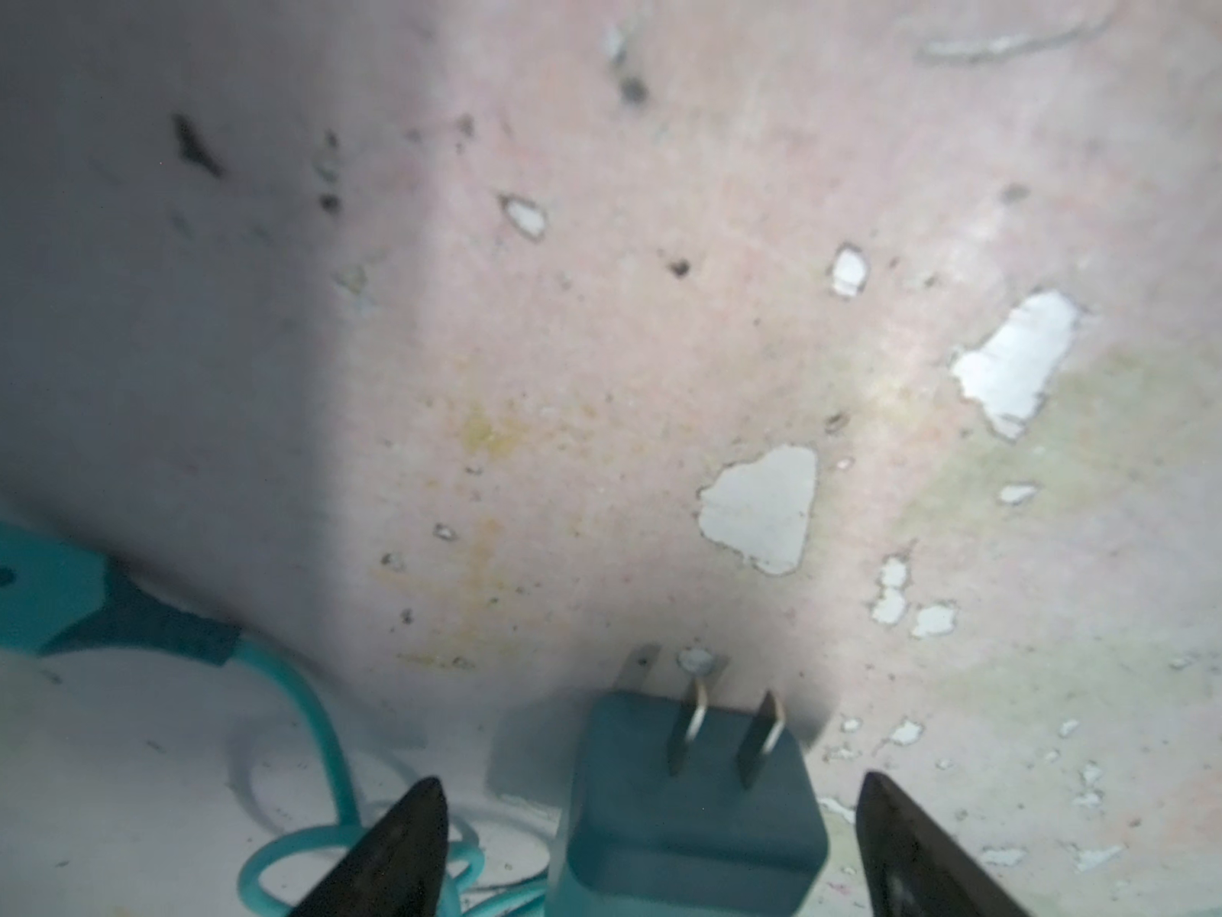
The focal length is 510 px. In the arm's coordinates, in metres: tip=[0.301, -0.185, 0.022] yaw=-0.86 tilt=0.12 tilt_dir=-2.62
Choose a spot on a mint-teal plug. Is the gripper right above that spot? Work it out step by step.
Mint-teal plug: at (688, 819)
Where the gripper would land: (652, 741)
Gap right in the picture ~ 0.005 m
Gap up in the picture ~ 0.015 m, ignoring height (the point only appears below the landing spot because of the viewpoint)
Picture right, in the arm's axes = (cos(yaw), sin(yaw)) = (cos(-0.86), sin(-0.86)) = (0.652, -0.758)
Picture up, in the arm's axes = (-sin(yaw), cos(yaw)) = (0.758, 0.652)
Move = gap right * picture right + gap up * picture up = 0.005 * (0.652, -0.758) + 0.015 * (0.758, 0.652) = (0.015, 0.006) m
New position = tip + move = (0.301, -0.185) + (0.015, 0.006) = (0.316, -0.179) m
Length of the move = sqrt(0.015**2 + 0.006**2) = 0.016 m
Lined up (within 0.02 m)? 0.016 < 0.02, so yes
